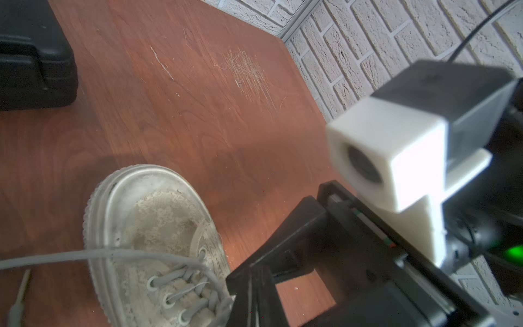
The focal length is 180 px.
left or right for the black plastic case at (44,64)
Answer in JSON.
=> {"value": "left"}
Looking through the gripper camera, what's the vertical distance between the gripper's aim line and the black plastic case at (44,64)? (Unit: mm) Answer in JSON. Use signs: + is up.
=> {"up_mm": 92}
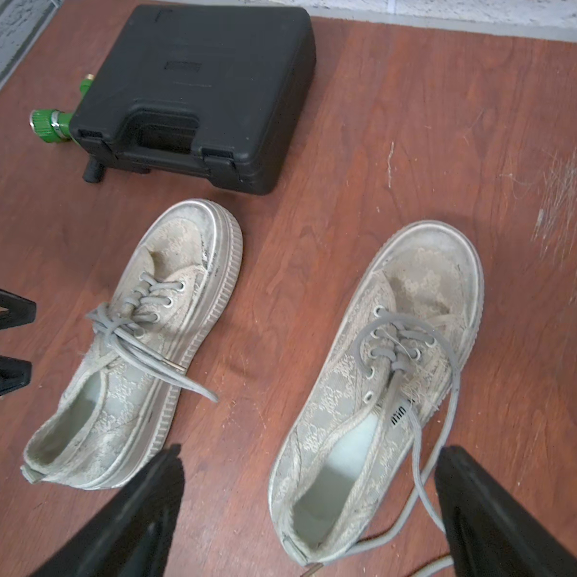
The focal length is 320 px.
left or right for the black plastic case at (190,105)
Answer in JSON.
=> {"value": "left"}
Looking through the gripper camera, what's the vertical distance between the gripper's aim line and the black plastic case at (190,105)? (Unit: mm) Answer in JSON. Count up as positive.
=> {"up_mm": 92}
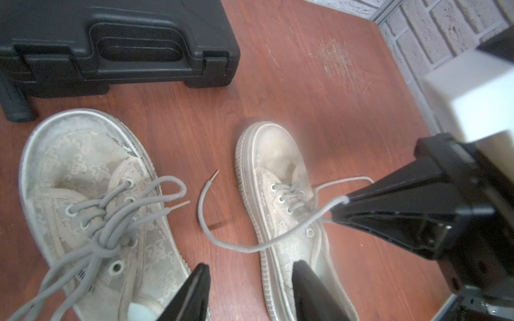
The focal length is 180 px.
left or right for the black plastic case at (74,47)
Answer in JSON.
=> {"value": "left"}
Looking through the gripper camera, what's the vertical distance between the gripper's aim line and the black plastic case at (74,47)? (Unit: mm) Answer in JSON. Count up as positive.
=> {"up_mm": 104}
